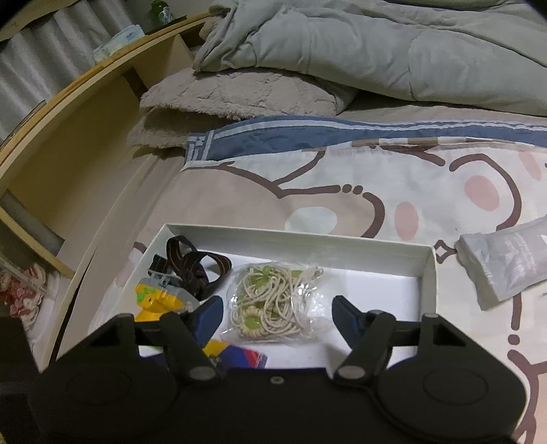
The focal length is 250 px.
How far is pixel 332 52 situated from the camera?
350 millimetres

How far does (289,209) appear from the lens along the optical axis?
0.32 m

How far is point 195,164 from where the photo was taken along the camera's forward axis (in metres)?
0.44

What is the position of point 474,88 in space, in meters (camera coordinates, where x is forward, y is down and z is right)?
(0.302, -0.274, 0.357)

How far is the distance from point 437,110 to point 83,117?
3.042ft

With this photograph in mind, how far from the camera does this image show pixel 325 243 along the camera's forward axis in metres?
0.23

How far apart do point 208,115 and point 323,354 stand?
466mm

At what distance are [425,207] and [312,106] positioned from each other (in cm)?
27.4

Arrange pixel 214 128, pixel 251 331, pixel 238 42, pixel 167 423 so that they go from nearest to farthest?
pixel 167 423 < pixel 251 331 < pixel 238 42 < pixel 214 128

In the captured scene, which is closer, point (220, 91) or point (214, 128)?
point (220, 91)

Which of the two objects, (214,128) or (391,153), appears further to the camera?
(214,128)

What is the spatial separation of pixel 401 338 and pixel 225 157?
414mm

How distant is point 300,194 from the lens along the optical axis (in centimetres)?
32.5

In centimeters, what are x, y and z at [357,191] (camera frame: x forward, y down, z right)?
(29.6, -5.7, 9.5)

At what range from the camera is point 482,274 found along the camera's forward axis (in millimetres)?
176

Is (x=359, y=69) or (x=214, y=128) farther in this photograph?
(x=214, y=128)

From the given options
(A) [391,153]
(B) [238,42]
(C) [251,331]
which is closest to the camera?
(C) [251,331]

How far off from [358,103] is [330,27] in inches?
7.00

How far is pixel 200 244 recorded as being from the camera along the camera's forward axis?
0.31 meters

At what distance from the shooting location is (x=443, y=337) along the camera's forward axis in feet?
0.23

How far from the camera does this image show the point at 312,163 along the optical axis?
1.144 ft

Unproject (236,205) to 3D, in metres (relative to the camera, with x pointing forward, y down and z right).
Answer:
(0.354, -0.046, -0.060)

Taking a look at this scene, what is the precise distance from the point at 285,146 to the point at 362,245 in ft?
0.78
